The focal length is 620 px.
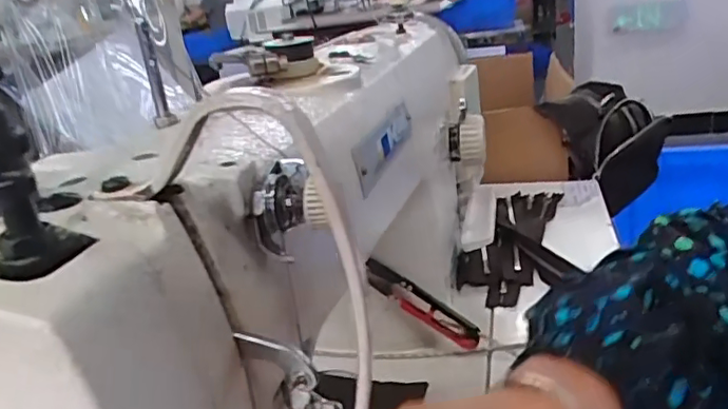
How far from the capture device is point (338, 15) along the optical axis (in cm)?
267.4

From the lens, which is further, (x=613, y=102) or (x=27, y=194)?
(x=613, y=102)

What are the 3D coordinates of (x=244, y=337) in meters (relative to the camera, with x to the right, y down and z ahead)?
(-0.032, 0.035, 0.164)

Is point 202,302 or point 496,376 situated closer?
point 202,302

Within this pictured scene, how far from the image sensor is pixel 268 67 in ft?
0.928

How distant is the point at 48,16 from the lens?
48.5 centimetres

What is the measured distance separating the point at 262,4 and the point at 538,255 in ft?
6.771

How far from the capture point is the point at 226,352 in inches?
6.34

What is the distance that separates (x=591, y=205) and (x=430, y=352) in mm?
312

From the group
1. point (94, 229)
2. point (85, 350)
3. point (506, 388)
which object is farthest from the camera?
point (506, 388)

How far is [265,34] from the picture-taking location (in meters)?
2.451

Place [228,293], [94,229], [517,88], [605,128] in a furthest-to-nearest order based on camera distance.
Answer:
[517,88] → [605,128] → [228,293] → [94,229]

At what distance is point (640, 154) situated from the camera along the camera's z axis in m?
0.722

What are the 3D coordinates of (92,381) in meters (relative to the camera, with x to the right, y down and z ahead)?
(-0.052, 0.034, 0.119)

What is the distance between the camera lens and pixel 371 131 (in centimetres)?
29.3

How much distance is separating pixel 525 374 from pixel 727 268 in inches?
5.84

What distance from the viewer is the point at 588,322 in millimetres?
314

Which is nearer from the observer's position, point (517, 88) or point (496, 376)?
point (496, 376)

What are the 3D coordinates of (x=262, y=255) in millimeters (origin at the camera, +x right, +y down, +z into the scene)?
(-30, 15, 182)

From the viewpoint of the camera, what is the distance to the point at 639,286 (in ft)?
1.053

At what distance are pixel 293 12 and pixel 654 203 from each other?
1891 mm

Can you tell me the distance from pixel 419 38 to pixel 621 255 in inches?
8.56
